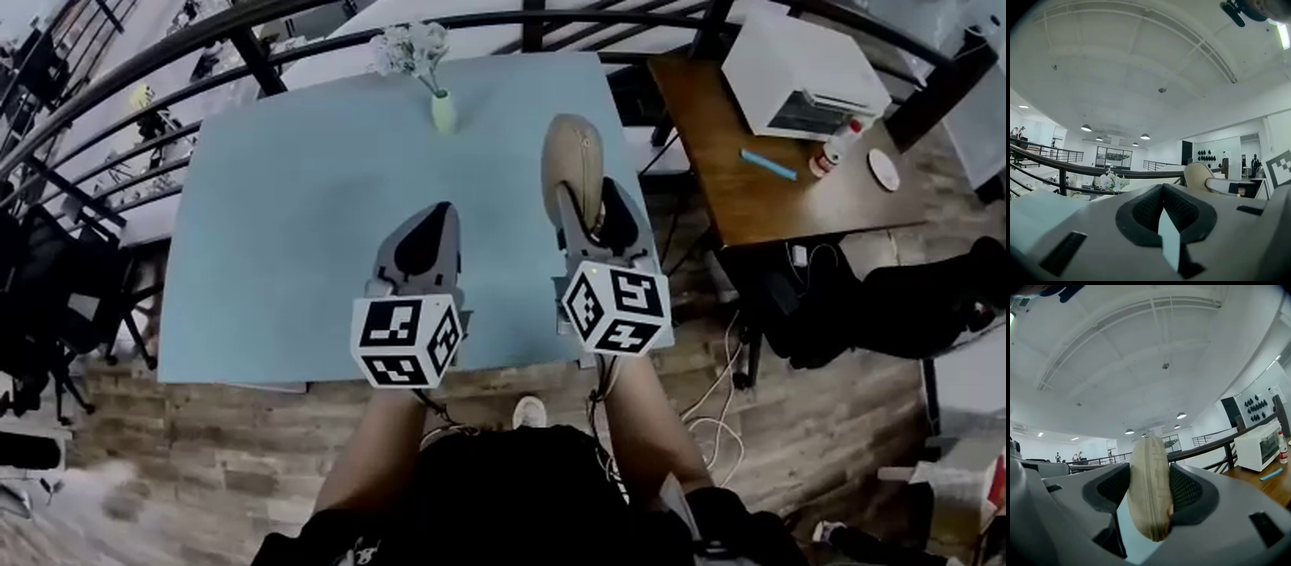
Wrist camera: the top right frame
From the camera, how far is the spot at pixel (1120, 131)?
roughly 615.9cm
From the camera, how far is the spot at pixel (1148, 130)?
roughly 578.8cm
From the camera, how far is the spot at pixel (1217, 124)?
roughly 204.9cm
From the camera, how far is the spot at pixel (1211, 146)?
roughly 370.6cm
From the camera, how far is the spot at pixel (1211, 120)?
roughly 225.1cm
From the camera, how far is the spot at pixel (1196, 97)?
roughly 266.7cm
